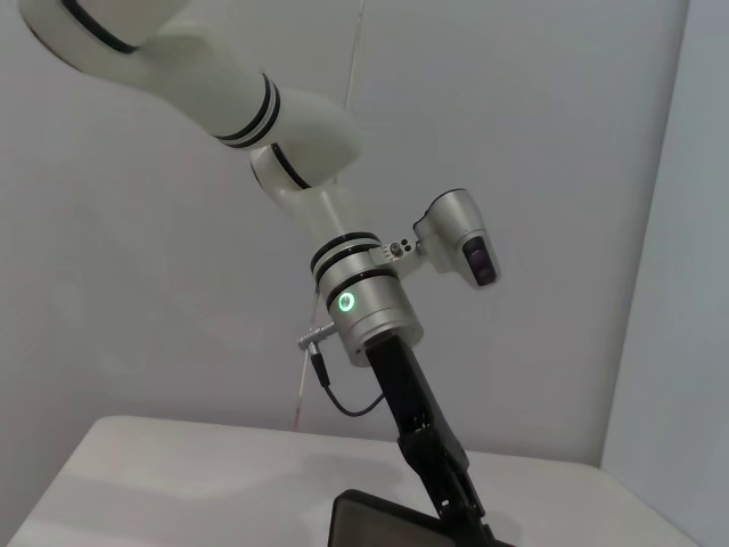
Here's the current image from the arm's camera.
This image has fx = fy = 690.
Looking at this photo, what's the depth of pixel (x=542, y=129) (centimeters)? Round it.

75 centimeters.

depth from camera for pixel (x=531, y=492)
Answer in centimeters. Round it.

70 centimeters.

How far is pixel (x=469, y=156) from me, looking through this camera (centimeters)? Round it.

73 centimeters.

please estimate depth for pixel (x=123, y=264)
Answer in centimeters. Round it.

68 centimeters.

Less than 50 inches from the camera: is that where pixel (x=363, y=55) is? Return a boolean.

True

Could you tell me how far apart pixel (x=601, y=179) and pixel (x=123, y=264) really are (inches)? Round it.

20 inches.

